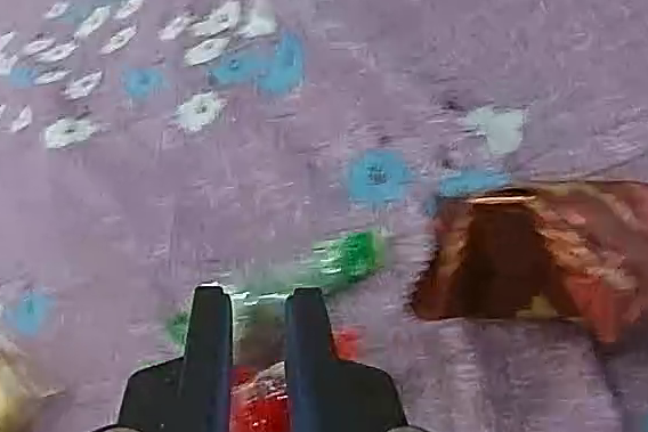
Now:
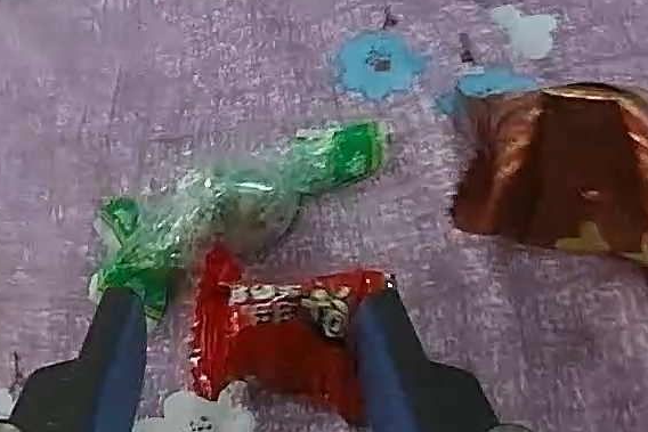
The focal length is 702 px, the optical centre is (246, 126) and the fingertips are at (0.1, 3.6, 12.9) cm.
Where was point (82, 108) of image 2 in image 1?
[147, 240]
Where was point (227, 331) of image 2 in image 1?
[260, 412]
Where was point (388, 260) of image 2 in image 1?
[390, 343]
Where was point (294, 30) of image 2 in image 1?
[311, 154]
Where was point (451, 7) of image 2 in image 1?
[431, 121]
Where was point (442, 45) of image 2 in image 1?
[426, 154]
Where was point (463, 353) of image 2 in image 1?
[448, 413]
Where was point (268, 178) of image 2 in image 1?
[288, 287]
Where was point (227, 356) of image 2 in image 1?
out of view
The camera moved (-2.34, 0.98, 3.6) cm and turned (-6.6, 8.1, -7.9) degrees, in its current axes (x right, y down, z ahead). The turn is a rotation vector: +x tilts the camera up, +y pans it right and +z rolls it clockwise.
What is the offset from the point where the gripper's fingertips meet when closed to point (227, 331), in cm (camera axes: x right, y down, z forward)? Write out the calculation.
In image 1: (260, 412)
Lens distortion: significant, but it mostly cancels in the depth
Corrected for the turn = (260, 412) rotated by (6.6, -8.1, 7.9) degrees = (129, 317)
Disparity in x = 129 − 227 = -98 px
Pixels from centre = 129 − 246 = -117 px
Depth = (focal length × move right − pixels from centre × move ahead) ÷ disparity = (702 × (-2.34) − (-117) × 3.6) ÷ (-98) = (-1642.68 − (-421.2)) ÷ (-98) = -1221.48 ÷ (-98) = 12.5 cm
Right of the camera ≈ -0.3 cm
Down from the camera ≈ 3.8 cm
Offset = (right, down, depth) − fingertips = (-0.3, 3.8, 12.5) − (0.1, 3.6, 12.9) = (-0.4, 0.2, -0.4) cm
Is that point where the fingertips would close? yes
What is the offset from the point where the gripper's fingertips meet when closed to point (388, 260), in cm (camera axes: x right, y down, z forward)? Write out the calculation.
In image 1: (390, 343)
Lens distortion: small
Corrected for the turn = (390, 343) rotated by (6.6, -8.1, 7.9) degrees = (262, 265)
Disparity in x = 262 − 388 = -126 px
Pixels from centre = 262 − 246 = 16 px
Depth = (focal length × move right − pixels from centre × move ahead) ÷ disparity = (702 × (-2.34) − 16 × 3.6) ÷ (-126) = (-1642.68 − 57.6) ÷ (-126) = -1700.28 ÷ (-126) = 13.5 cm
Right of the camera = (x − centre x) × depth ÷ focal length = (388 − 246) × 13.5 ÷ 702 = 2.7 cm
Down from the camera = (y − centre y) × depth ÷ focal length = (260 − 126) × 13.5 ÷ 702 = 2.6 cm
Offset = (right, down, depth) − fingertips = (2.7, 2.6, 13.5) − (0.1, 3.6, 12.9) = (2.6, -1.0, 0.6) cm
Is that point where the fingertips would close? maybe
